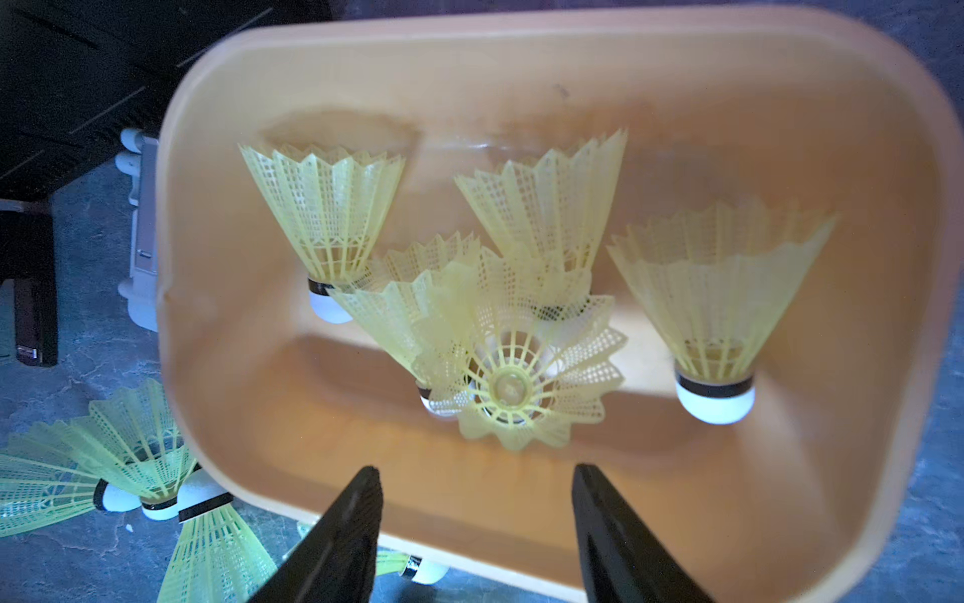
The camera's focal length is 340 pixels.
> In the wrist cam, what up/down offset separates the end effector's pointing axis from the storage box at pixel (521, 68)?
A correction of 10.0 cm up.
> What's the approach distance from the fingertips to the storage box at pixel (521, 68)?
About 6.7 cm, forward only.
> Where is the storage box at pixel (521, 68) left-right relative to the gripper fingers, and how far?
Roughly 1.4 cm to the right.
